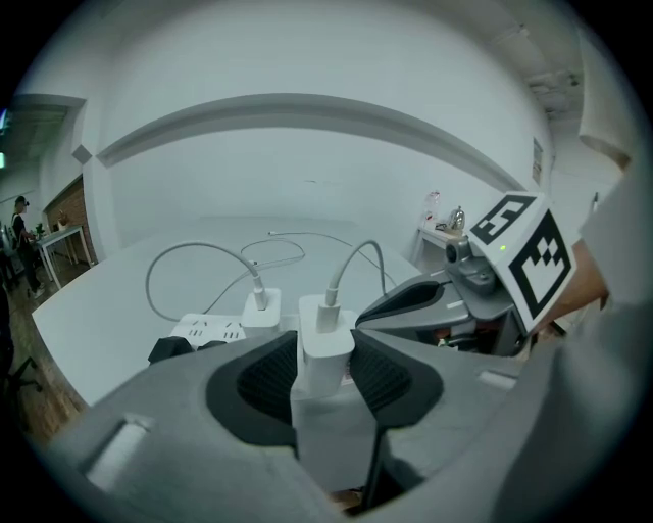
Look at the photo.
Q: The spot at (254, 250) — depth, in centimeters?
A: approximately 41.7cm
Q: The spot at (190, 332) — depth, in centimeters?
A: approximately 12.4cm
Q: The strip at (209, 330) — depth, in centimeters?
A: approximately 13.3cm
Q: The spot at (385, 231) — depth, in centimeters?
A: approximately 110.3cm
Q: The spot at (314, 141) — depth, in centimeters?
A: approximately 84.5cm
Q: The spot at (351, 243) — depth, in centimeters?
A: approximately 55.4cm
